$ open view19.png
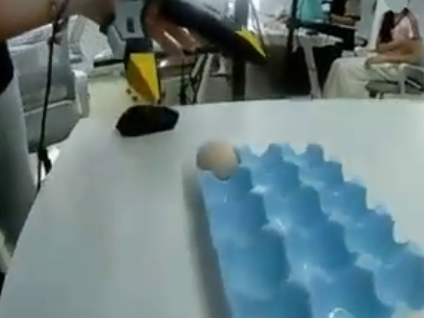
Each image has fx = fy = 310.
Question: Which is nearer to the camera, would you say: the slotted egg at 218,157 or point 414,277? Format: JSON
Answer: {"result": "point 414,277"}

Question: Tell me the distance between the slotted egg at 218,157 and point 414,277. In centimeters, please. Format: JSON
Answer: {"result_cm": 20.4}

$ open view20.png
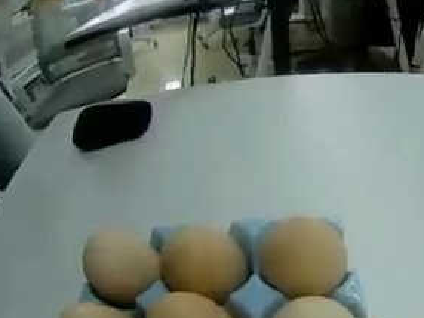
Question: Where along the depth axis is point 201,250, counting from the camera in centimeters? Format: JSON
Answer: {"result_cm": 13.9}

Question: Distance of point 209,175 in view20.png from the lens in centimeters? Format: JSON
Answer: {"result_cm": 25.6}

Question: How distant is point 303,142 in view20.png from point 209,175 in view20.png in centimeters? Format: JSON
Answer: {"result_cm": 8.7}

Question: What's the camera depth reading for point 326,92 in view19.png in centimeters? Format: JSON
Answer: {"result_cm": 211.4}

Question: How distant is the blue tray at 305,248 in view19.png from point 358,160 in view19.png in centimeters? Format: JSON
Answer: {"result_cm": 21.6}

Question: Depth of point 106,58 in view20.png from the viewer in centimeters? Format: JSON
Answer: {"result_cm": 163.5}

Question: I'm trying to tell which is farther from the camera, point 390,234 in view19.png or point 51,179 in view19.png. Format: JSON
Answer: {"result": "point 51,179 in view19.png"}

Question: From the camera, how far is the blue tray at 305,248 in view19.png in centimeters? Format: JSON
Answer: {"result_cm": 21.1}

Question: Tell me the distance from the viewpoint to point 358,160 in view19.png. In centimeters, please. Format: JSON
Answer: {"result_cm": 37.6}

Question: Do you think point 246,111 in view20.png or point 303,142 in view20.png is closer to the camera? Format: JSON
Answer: {"result": "point 303,142 in view20.png"}

